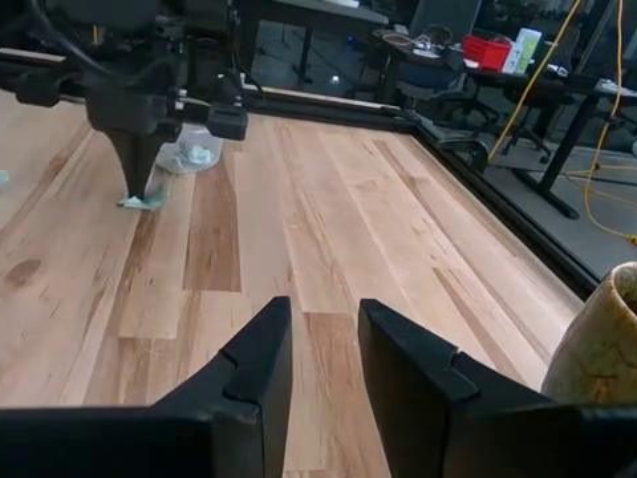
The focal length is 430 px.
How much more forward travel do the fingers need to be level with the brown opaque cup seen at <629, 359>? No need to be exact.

6 centimetres more.

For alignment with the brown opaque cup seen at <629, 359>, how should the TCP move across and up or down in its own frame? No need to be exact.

It's 13 centimetres right and 5 centimetres down.

